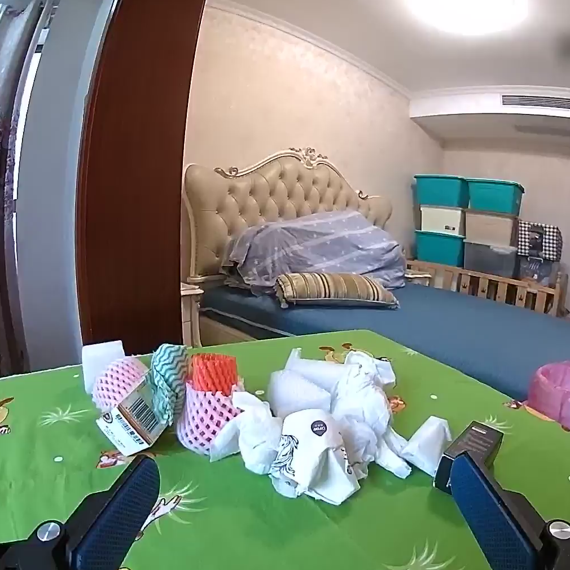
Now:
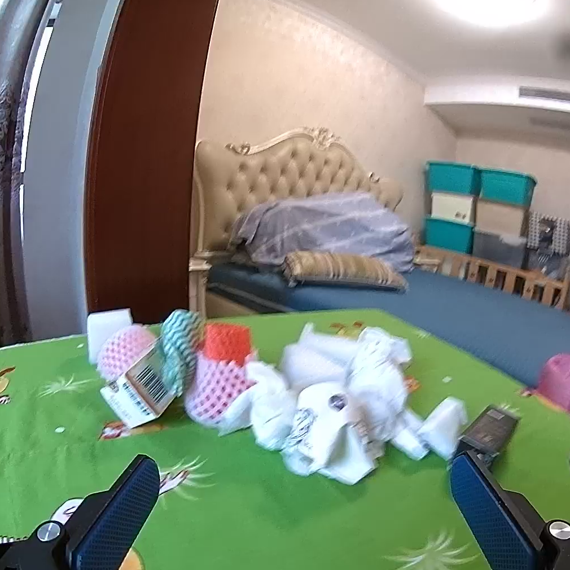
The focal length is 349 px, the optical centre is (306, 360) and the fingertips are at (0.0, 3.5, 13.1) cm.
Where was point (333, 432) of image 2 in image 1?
[315, 456]
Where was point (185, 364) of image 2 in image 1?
[174, 394]
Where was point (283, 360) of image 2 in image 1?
[270, 387]
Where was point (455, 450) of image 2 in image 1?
[439, 466]
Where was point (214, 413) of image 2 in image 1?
[204, 440]
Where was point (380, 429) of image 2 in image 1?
[364, 450]
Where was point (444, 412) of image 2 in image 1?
[428, 431]
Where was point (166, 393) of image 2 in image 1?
[158, 422]
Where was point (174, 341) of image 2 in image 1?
[163, 373]
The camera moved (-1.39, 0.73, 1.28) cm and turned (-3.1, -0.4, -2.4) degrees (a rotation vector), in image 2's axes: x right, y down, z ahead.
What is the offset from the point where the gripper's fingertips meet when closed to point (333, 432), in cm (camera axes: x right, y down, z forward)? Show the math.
In image 1: (315, 456)
Lens distortion: small
Without the rotation = (315, 456) rotated by (3.1, 0.4, 2.4) degrees = (314, 436)
Disparity in x = 314 − 333 = -19 px
Pixels from centre = 314 − 306 = 8 px
Depth = (focal length × move right − pixels from centre × move ahead) ÷ disparity = (349 × (-1.39) − 8 × 1.28) ÷ (-19) = (-485.11 − 10.24) ÷ (-19) = -495.35 ÷ (-19) = 26.1 cm
Right of the camera = (x − centre x) × depth ÷ focal length = (333 − 306) × 26.1 ÷ 349 = 2.0 cm
Down from the camera = (y − centre y) × depth ÷ focal length = (432 − 360) × 26.1 ÷ 349 = 5.4 cm
Offset = (right, down, depth) − fingertips = (2.0, 5.4, 26.1) − (0.0, 3.5, 13.1) = (2.0, 1.9, 13.0) cm
Would the fingertips close on that exact spot? no
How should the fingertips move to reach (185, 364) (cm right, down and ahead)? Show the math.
In image 1: (174, 394)
Lens distortion: small
Without the rotation = (174, 394) rotated by (3.1, 0.4, 2.4) degrees = (176, 369)
Disparity in x = 176 − 185 = -9 px, too small to triangulate
Estimated depth ≈ 31.0 cm
Right of the camera ≈ -11.2 cm
Down from the camera ≈ 0.4 cm
Offset = (right, down, depth) − fingertips = (-11.2, 0.4, 31.0) − (0.0, 3.5, 13.1) = (-11.2, -3.1, 17.9) cm
Would the fingertips close on that exact spot? no
